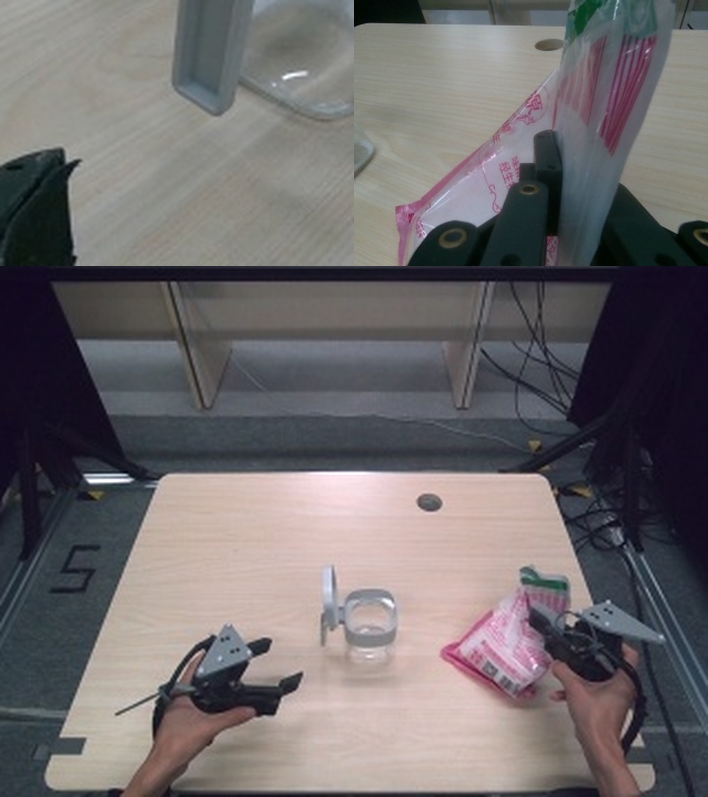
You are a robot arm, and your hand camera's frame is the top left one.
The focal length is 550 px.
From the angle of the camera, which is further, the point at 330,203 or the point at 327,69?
the point at 327,69

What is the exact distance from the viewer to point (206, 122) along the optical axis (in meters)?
0.205

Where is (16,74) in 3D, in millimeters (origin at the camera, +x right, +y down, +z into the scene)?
(-63, -23, 220)

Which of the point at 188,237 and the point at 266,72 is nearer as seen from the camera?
the point at 188,237

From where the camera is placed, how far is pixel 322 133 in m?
0.202

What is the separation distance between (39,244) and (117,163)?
10.5 centimetres

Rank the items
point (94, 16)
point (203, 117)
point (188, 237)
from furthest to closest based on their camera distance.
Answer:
1. point (94, 16)
2. point (203, 117)
3. point (188, 237)

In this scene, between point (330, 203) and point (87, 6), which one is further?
point (87, 6)

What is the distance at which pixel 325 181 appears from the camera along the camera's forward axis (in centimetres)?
18.6

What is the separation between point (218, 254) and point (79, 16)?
0.433 feet

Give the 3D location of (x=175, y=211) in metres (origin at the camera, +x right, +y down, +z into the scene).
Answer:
(0.000, 0.025, 0.177)

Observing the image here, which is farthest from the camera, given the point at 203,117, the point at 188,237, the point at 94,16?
the point at 94,16

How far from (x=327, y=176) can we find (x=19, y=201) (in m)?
0.131

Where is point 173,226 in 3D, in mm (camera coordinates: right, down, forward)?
(-1, 29, 173)

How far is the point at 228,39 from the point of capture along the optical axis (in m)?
0.155

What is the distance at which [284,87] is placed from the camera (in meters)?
0.217

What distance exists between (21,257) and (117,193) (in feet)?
0.340

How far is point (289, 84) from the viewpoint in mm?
218

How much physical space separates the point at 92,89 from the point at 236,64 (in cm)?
7.3

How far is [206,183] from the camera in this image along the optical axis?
0.606ft

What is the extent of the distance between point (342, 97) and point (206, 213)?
0.079 metres

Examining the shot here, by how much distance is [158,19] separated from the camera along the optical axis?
247mm

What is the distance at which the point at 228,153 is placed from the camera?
0.194 meters
